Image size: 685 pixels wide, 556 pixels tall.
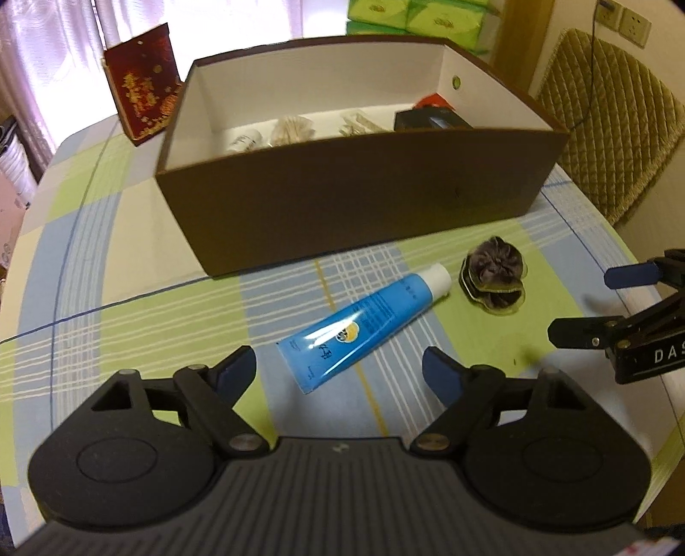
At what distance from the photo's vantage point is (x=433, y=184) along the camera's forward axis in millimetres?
237

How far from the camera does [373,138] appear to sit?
18.7 centimetres

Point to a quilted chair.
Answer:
(608, 128)

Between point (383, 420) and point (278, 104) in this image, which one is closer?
point (383, 420)

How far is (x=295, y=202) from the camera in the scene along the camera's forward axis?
0.218 metres

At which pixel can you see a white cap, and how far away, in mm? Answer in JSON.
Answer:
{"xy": [439, 280], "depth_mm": 238}

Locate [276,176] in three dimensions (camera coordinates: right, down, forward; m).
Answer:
(-0.041, -0.062, 0.194)

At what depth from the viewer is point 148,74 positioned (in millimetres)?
311

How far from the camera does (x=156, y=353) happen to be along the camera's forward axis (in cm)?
22.7

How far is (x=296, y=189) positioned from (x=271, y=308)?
10.1cm

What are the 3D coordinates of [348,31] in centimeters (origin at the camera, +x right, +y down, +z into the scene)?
(1.5, -46.9, 48.7)

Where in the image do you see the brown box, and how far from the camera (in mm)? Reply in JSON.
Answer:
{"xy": [364, 192], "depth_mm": 226}

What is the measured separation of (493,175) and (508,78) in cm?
77.9

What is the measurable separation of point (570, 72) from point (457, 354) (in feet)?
2.793

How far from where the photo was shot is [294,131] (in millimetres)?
344

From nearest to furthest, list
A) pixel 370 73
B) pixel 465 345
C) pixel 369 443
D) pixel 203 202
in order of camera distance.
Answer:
pixel 369 443 < pixel 203 202 < pixel 465 345 < pixel 370 73

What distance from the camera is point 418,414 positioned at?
206mm

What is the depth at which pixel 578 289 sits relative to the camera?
26.3 cm

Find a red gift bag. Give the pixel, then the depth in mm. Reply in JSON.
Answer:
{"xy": [144, 98], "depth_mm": 333}

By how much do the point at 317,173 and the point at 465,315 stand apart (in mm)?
164
